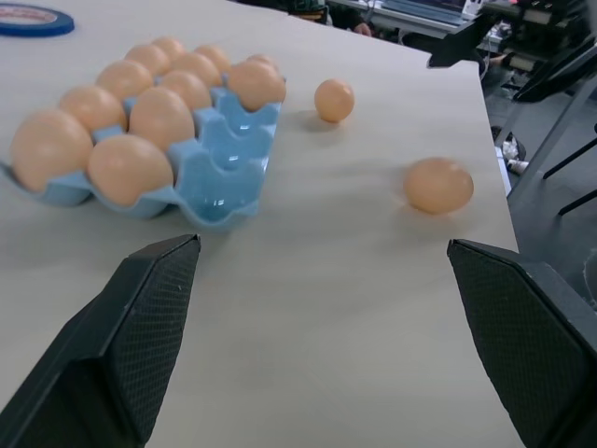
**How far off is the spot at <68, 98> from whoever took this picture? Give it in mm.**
199 mm

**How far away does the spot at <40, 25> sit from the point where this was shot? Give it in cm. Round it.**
41 cm

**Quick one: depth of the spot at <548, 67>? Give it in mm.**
255 mm

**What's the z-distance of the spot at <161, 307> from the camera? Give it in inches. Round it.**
3 in

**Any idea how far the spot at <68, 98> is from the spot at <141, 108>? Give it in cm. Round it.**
4 cm

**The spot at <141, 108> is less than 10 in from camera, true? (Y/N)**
Y

